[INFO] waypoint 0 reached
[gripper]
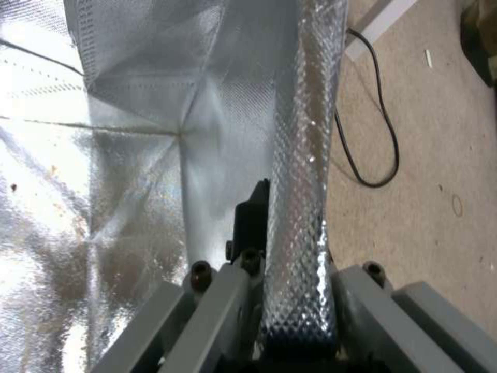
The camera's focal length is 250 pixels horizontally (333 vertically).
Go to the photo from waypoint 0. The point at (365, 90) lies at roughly 19.8 inches from the camera.
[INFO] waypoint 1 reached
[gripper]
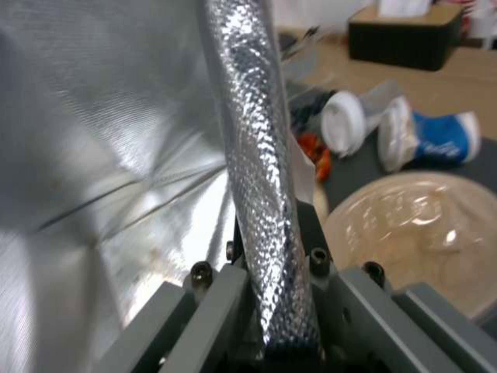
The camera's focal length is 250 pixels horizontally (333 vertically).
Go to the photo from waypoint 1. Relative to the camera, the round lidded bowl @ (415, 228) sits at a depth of 12.2 inches.
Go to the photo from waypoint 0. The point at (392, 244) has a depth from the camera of 17.2 inches.
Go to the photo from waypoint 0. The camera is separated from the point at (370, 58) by 21.1 inches.
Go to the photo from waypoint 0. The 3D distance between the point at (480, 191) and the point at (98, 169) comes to 32.5 inches.
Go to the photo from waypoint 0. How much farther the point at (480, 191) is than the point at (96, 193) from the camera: 14.1 inches.
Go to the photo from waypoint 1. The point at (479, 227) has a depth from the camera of 10.5 inches.
